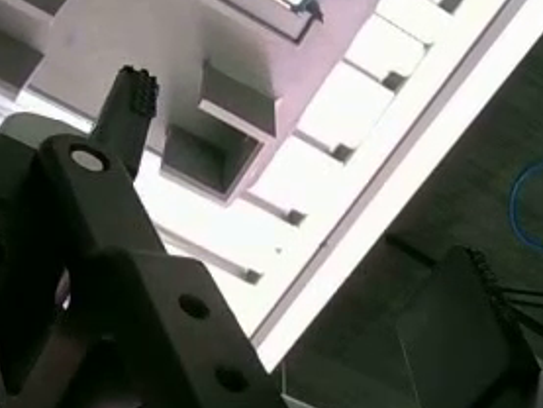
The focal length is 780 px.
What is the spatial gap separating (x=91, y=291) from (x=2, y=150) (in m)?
0.032

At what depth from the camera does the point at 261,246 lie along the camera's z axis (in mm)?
384

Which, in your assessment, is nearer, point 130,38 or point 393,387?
point 130,38

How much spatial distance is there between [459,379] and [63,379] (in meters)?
0.072

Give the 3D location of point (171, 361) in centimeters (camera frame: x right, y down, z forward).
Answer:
(-1.0, 1.6, 7.6)

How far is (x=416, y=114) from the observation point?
1.157 feet

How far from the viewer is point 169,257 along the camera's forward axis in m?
0.093

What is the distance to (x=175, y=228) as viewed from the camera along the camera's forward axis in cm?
37.9

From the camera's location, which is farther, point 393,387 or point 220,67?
point 393,387

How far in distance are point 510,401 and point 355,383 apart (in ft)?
4.891

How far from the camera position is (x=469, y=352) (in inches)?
5.37

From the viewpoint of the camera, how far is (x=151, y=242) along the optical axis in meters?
0.100

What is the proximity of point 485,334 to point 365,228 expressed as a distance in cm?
24.4

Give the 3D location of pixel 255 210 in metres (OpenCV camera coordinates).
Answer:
(-0.008, 0.004, 0.376)

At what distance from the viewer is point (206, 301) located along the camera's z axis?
88 millimetres

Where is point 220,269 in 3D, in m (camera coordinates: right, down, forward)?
(-0.026, 0.033, 0.393)

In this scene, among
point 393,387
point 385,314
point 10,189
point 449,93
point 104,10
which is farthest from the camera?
point 393,387

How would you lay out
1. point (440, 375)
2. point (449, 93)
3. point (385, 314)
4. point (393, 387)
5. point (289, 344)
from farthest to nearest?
point (393, 387), point (385, 314), point (289, 344), point (449, 93), point (440, 375)

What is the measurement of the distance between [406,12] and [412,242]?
1.096m

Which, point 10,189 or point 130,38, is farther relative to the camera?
point 130,38

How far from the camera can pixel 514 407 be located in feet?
0.405

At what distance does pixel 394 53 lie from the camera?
1.106ft

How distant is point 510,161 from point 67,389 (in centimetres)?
130.5
